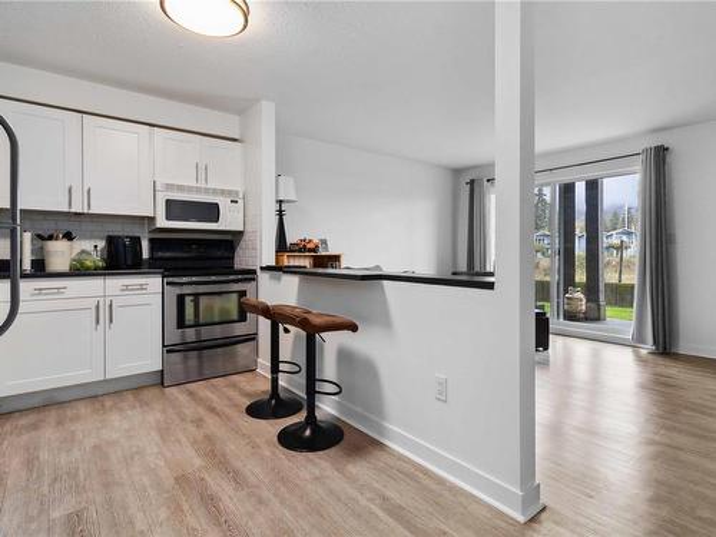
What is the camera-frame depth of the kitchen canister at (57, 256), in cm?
302.1
